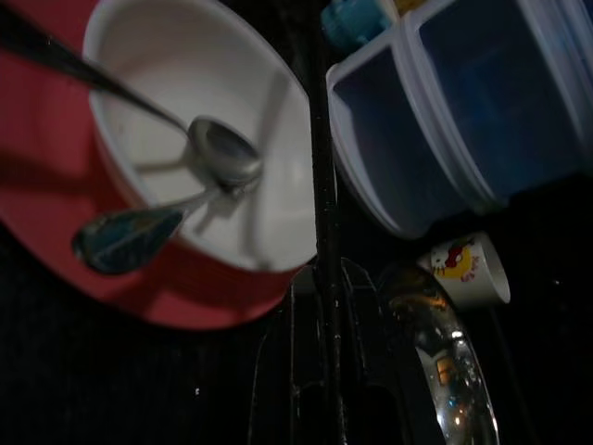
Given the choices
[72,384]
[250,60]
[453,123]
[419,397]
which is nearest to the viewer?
[419,397]

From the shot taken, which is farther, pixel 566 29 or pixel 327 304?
pixel 566 29

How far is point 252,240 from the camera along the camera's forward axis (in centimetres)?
20.5

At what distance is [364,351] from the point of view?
7.0 centimetres

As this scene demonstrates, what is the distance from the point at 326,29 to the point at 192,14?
266 millimetres

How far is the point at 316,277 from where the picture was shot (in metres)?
0.09

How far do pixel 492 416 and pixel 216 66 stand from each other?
1.180 ft

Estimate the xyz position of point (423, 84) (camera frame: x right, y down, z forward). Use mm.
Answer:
(107, -108, 309)

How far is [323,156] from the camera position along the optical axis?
4.22 inches

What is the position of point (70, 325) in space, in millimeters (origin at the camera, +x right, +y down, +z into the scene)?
(-83, 41, 138)

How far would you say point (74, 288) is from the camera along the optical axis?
14.0cm

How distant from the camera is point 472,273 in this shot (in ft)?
1.17

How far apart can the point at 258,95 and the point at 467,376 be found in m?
0.30

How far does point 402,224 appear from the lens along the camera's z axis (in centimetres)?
37.2

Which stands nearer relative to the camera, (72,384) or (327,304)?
(327,304)

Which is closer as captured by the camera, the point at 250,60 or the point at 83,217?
the point at 83,217

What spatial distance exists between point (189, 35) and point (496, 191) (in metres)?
0.28

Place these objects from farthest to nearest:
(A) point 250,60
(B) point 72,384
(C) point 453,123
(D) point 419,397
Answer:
(C) point 453,123, (A) point 250,60, (B) point 72,384, (D) point 419,397

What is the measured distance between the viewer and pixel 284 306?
3.38 inches

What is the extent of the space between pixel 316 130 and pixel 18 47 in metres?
0.09

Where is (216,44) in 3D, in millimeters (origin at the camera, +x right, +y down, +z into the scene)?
(-42, -90, 198)

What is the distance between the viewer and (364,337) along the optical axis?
0.07 m
